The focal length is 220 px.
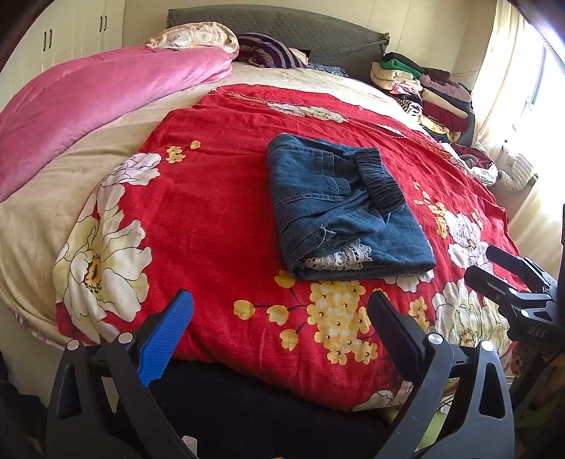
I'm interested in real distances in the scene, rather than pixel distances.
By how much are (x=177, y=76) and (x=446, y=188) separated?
0.820 metres

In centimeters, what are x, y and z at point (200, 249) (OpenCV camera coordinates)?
(-7.3, 1.5, 18.7)

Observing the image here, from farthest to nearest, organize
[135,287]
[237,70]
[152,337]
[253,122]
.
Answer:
[237,70] → [253,122] → [135,287] → [152,337]

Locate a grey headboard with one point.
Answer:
(317, 25)

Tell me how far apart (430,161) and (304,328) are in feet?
1.773

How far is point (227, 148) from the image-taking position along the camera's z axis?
30.2 cm

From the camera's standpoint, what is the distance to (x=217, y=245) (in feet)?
0.634

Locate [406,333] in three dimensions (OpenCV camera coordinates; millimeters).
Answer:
(51, 41, 70)

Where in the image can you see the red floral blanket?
(211,211)

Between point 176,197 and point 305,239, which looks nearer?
point 305,239

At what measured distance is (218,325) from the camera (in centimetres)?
15.2

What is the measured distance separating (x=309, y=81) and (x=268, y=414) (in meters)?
1.259

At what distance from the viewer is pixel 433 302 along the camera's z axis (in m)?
0.193

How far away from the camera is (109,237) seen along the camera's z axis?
6.47 inches

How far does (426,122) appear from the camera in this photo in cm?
131.0

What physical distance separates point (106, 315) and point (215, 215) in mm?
146

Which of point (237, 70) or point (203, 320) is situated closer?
point (203, 320)

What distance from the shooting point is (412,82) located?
119.7cm

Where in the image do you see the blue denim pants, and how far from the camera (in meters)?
(338, 208), 0.181 meters

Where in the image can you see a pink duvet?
(88, 105)

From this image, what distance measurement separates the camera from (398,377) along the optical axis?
0.153m
